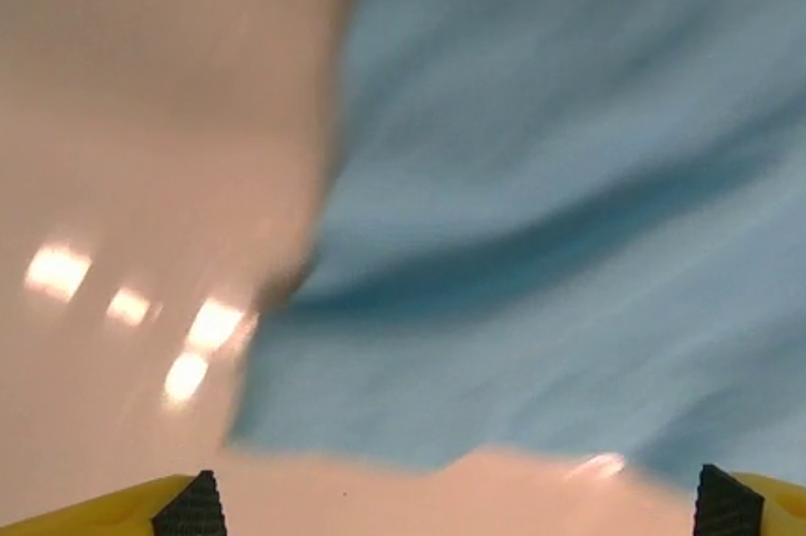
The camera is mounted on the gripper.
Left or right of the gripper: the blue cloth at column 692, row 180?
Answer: right
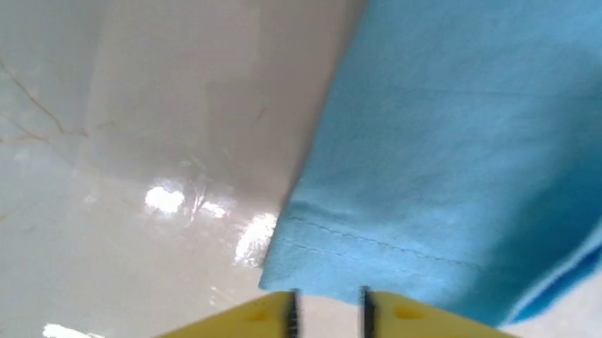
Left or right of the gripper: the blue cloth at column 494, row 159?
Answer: right
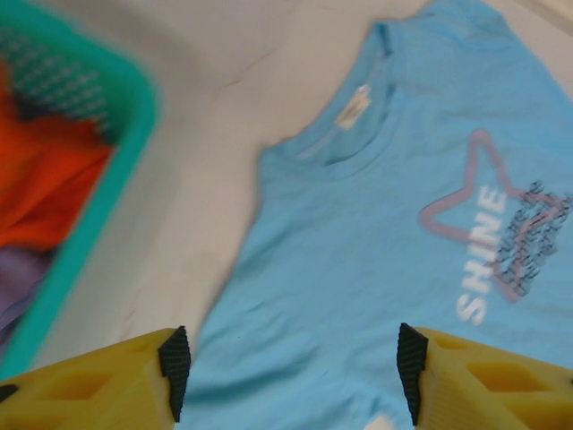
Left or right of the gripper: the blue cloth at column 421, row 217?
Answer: right
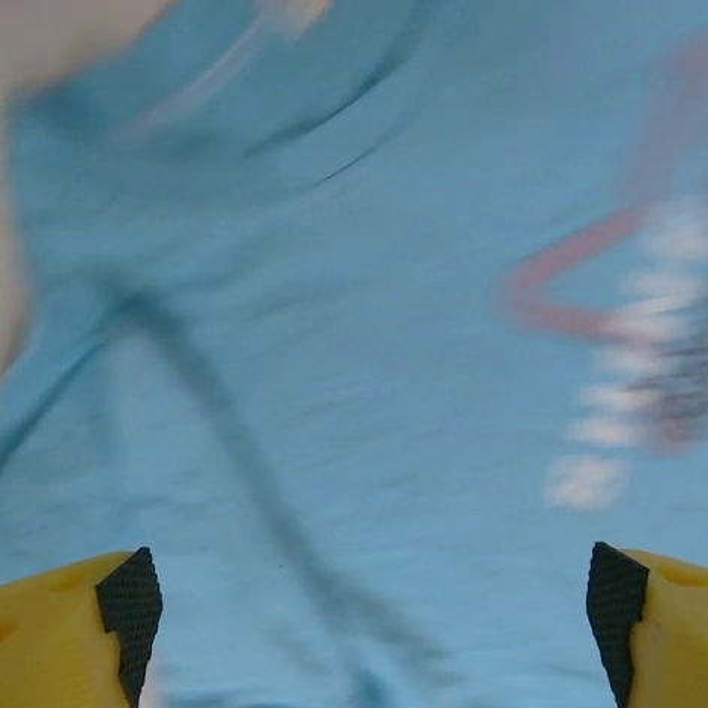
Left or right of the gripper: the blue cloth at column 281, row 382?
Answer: left
